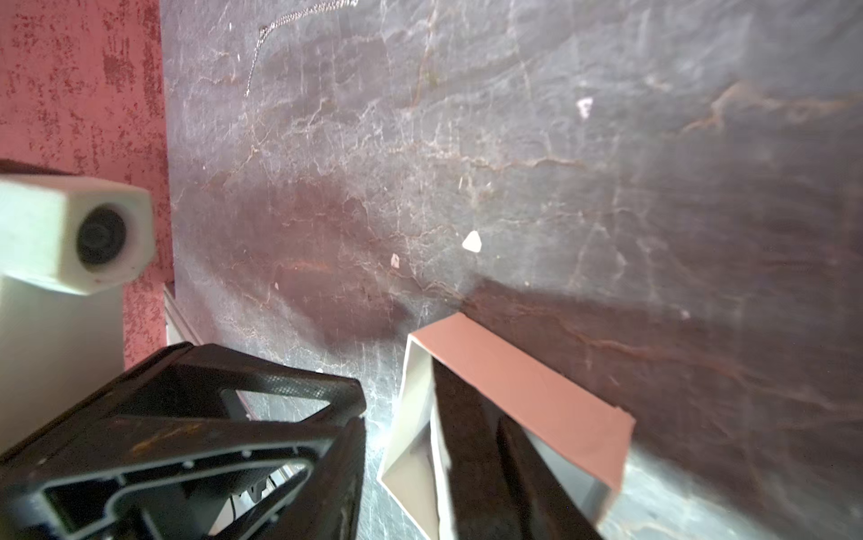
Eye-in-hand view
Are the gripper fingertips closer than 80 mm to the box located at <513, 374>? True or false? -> true
